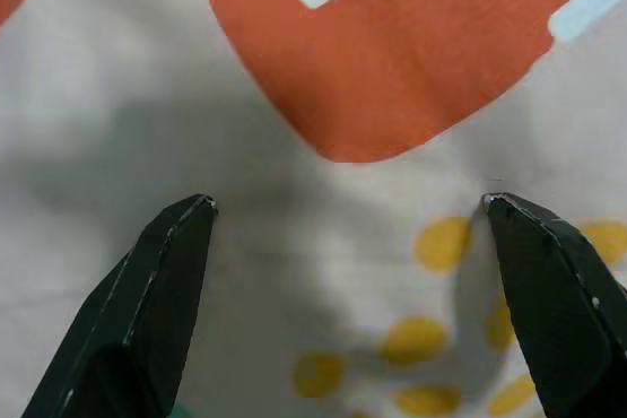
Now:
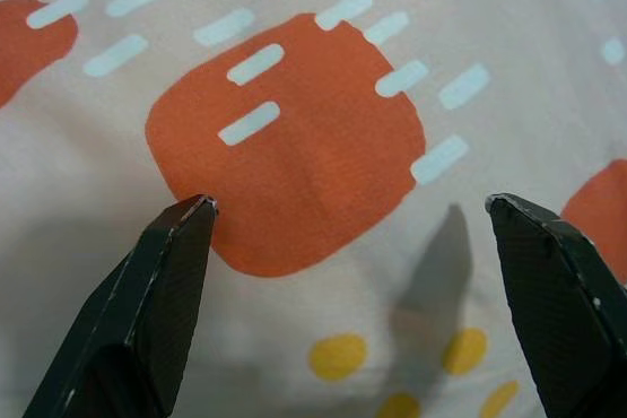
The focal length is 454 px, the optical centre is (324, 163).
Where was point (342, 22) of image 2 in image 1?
out of view
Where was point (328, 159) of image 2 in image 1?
[437, 16]
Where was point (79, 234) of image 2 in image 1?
[150, 124]
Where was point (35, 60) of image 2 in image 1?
out of view
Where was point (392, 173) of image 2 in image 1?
[523, 30]
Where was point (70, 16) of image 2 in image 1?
out of view
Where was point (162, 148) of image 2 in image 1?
[229, 16]
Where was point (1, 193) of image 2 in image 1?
[62, 82]
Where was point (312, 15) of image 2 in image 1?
out of view
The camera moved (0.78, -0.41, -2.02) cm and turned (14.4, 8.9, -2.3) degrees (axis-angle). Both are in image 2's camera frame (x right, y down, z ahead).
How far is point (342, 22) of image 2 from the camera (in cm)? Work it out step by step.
Same point in image 1: out of view, so can't triangulate
Depth: about 12.6 cm
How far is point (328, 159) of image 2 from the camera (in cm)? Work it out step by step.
Same point in image 1: (437, 16)
Lens distortion: small
Corrected for the turn = (437, 16) rotated by (-14.4, -8.9, 2.3) degrees = (364, 140)
Disparity in x = 364 - 328 = 36 px
Pixels from centre = 364 - 324 = 40 px
Depth = (focal length * move right - pixels from centre * move ahead) / disparity = (454 * 0.78 - 40 * (-2.02)) / 36 = (354.12 - (-80.8)) / 36 = 434.92 / 36 = 12.1 cm
